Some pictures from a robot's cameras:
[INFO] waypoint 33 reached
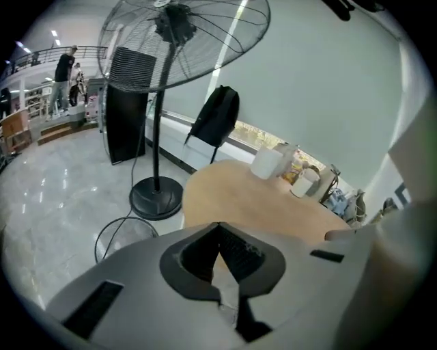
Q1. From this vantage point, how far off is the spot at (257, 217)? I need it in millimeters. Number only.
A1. 248

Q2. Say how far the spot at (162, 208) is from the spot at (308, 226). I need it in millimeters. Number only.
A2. 741

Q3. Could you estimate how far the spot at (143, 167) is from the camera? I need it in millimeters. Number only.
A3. 891

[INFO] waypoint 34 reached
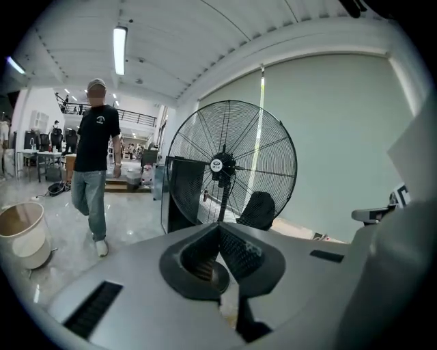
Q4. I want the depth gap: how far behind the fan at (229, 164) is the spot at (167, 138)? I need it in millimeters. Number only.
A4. 2706

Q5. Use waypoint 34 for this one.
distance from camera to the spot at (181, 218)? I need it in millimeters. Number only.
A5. 1155

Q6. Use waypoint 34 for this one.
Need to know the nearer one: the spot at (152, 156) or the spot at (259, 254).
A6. spot at (259, 254)

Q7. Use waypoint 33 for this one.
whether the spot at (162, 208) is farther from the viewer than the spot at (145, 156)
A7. No.

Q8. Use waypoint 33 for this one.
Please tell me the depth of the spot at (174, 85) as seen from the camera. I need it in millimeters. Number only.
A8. 262

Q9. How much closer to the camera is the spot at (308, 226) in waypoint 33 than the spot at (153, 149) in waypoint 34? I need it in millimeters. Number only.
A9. 2840

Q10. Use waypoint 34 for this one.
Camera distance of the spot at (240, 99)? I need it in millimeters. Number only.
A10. 1339

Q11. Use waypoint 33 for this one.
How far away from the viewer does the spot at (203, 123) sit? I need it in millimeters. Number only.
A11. 790

